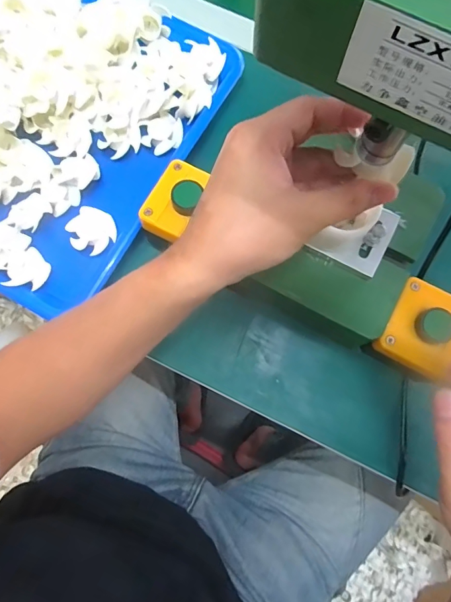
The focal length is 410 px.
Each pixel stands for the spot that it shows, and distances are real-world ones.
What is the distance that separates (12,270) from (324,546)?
1.528 feet

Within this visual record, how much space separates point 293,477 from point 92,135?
0.481 m

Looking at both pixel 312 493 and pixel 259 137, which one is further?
pixel 312 493

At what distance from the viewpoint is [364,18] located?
11.4cm

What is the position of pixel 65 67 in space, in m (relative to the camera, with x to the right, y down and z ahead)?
(-0.163, -0.237, 0.415)

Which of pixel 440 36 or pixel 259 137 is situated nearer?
pixel 440 36

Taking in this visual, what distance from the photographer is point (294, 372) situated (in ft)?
1.242

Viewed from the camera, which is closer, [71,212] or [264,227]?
[264,227]

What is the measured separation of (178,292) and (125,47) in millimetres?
327

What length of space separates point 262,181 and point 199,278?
0.065 metres

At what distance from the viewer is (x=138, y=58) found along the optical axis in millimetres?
434

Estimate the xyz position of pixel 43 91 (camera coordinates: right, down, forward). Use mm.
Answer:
(-167, -191, 374)

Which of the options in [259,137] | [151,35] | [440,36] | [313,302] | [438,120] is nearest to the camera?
[440,36]

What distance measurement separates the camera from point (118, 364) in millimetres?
288

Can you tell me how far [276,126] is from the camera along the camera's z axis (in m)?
0.224

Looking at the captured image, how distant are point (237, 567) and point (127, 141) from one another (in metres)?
0.474

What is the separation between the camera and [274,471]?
0.568 metres

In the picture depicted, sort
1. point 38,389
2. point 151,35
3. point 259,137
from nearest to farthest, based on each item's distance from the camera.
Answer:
point 259,137, point 38,389, point 151,35

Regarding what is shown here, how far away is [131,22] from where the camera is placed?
0.417 meters

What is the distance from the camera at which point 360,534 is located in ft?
1.645

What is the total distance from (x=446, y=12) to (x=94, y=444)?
1.680 feet

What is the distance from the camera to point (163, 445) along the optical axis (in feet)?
1.833

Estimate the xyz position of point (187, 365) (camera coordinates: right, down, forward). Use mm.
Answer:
(-35, 59, 376)
